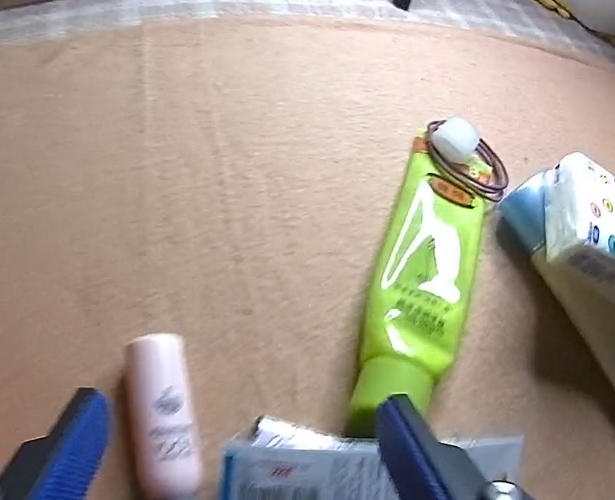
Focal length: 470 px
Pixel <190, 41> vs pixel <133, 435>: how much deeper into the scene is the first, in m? It's 0.114 m deeper.
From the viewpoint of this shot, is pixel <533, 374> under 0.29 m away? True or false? True.
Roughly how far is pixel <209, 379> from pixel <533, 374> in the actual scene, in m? roughly 0.161 m
